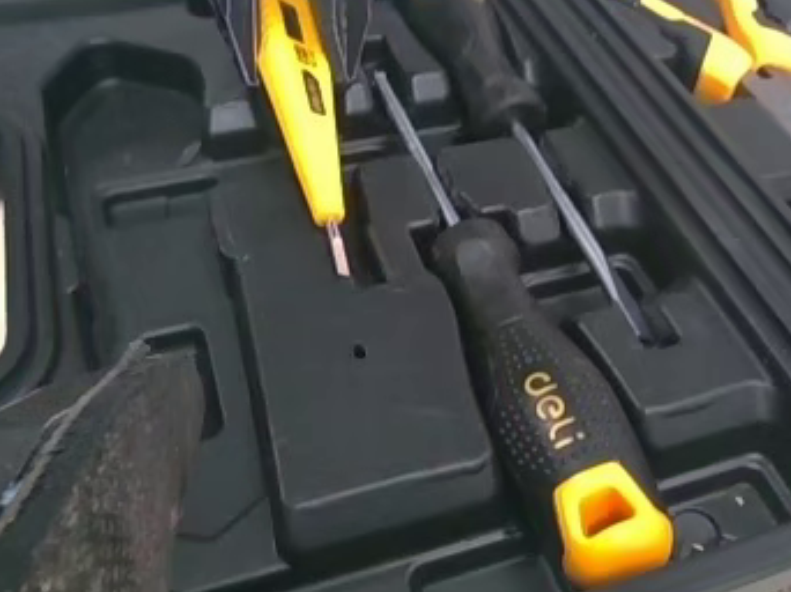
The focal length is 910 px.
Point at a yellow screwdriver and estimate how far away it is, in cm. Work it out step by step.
Location: (292, 61)
Endpoints: (273, 107), (334, 91)
Size in the image = sqrt((334 - 273)^2 + (107 - 91)^2) = 63 px
Actual size ≈ 1.6 cm
Distance = focal length * actual size / size in the image = 910 * 1.6 / 63 = 23.1 cm
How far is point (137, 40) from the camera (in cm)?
25.2
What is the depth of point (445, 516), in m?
0.16
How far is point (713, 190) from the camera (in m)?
0.21
